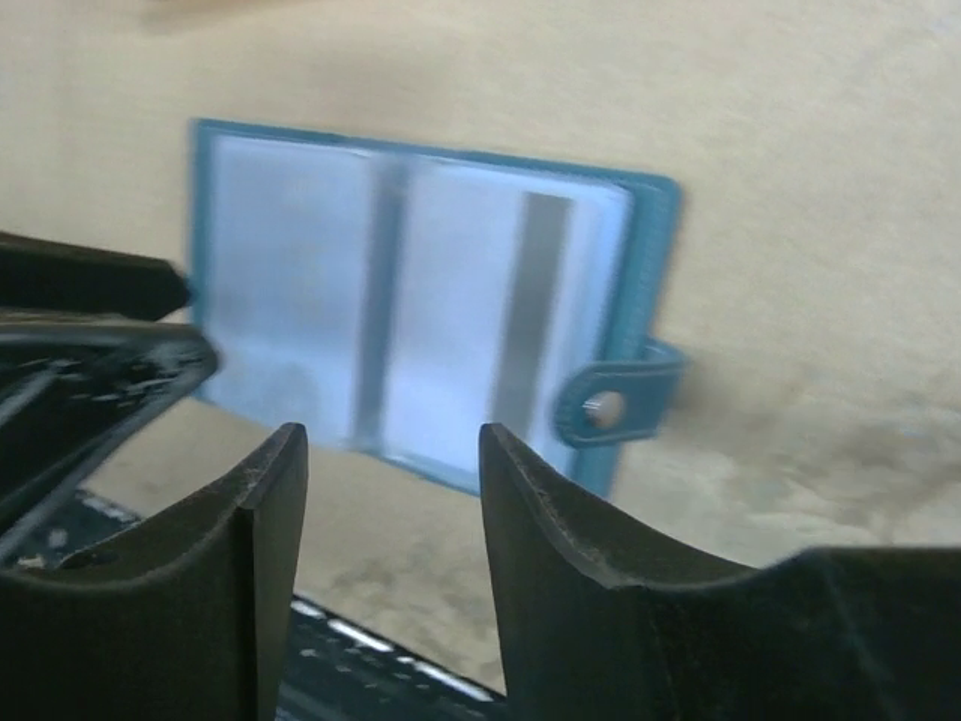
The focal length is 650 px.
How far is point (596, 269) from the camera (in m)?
0.171
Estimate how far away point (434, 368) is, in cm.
20.0
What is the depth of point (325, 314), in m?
0.218
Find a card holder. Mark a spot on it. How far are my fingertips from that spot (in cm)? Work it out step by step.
Where the fingertips would meet: pixel (392, 438), depth ≈ 15.0 cm
Card holder: pixel (428, 278), depth ≈ 19.5 cm
Forward = object depth − fingertip depth = 19.5 − 15.0 = 4.5 cm
Right of the fingertips ≈ 1.0 cm
Down from the fingertips ≈ -4.3 cm
Total distance = √(forward² + right² + down²) = √(4.5² + 1.0² + (-4.3)²) = 6.3 cm
